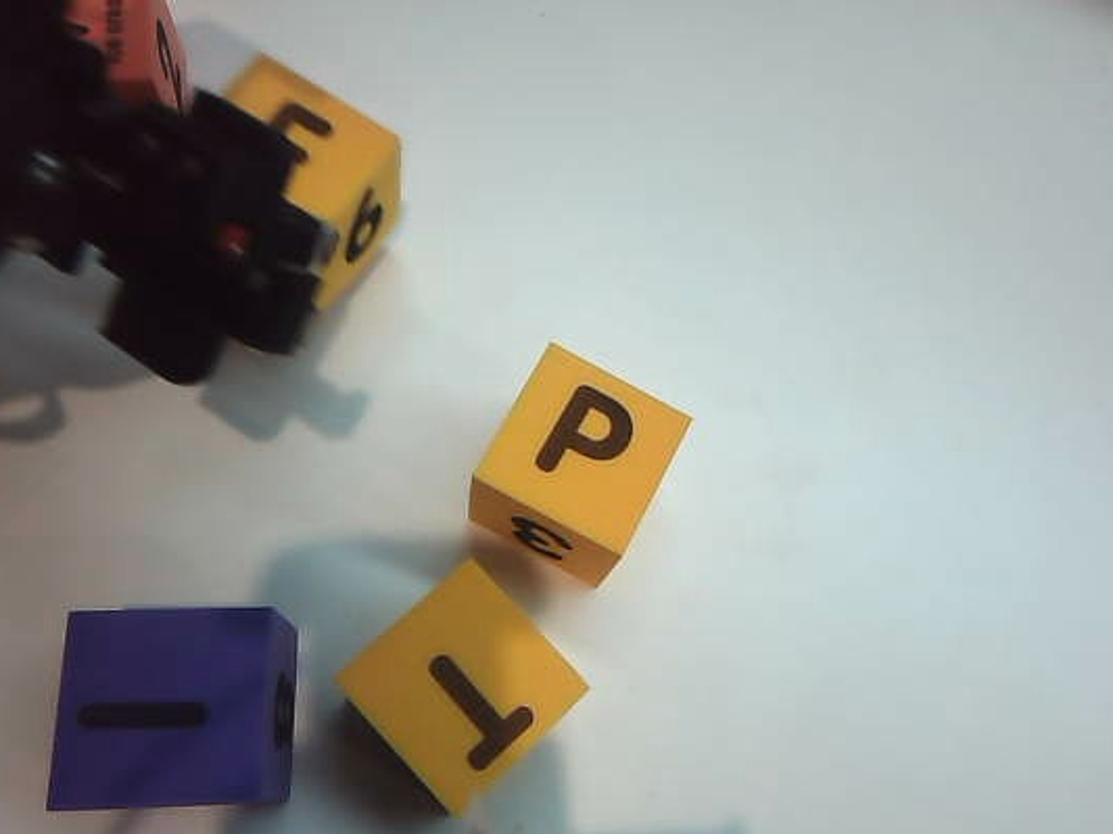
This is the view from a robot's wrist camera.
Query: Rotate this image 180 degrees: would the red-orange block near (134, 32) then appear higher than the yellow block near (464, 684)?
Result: no
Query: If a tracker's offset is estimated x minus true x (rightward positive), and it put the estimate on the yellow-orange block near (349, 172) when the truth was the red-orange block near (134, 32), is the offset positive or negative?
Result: positive
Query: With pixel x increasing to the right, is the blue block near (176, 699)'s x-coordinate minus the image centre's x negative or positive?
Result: negative
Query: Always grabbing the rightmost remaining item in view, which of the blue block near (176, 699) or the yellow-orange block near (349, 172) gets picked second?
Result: the blue block
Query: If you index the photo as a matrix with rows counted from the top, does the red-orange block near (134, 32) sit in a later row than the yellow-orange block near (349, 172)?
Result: no
